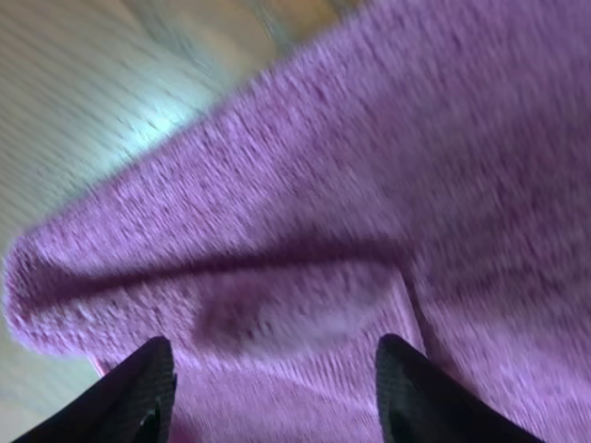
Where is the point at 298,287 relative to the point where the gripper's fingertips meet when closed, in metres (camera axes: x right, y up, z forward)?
(0.007, 0.014, 0.031)

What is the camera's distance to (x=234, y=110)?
0.113m

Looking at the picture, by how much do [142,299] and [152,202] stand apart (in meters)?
0.037

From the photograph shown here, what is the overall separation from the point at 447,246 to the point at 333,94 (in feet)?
0.178

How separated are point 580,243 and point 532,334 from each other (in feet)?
0.100

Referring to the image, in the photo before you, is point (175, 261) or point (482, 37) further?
point (175, 261)

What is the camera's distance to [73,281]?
14.8 centimetres

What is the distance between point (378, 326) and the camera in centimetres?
12.9

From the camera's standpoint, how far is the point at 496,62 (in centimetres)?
9.7

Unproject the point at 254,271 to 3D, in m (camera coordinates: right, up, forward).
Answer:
(-0.014, -0.016, 0.131)

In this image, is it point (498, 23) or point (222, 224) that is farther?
point (222, 224)

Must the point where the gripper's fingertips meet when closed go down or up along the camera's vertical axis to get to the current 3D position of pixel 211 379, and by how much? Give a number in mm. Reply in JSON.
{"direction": "down", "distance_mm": 28}

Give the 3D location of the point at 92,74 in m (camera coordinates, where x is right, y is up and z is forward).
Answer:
(-0.061, 0.045, 0.116)

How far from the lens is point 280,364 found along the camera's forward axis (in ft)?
0.459

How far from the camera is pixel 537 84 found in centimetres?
9.8

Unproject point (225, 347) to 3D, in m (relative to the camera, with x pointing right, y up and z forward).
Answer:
(-0.024, -0.043, 0.134)

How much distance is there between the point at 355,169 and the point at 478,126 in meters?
0.033

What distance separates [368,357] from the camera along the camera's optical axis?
135 millimetres

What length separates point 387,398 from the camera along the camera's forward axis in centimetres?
8.9

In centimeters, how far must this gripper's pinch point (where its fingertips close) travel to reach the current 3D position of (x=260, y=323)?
3.5

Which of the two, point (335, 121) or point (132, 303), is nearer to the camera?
point (335, 121)

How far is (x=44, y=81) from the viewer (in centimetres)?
12.0

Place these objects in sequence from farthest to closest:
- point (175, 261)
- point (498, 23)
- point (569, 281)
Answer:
point (175, 261), point (569, 281), point (498, 23)

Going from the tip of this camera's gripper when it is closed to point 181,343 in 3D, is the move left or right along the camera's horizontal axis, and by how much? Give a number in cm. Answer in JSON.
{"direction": "left", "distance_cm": 3.4}

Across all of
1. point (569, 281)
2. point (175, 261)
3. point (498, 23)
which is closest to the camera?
point (498, 23)

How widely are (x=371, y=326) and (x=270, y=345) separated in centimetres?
3.3
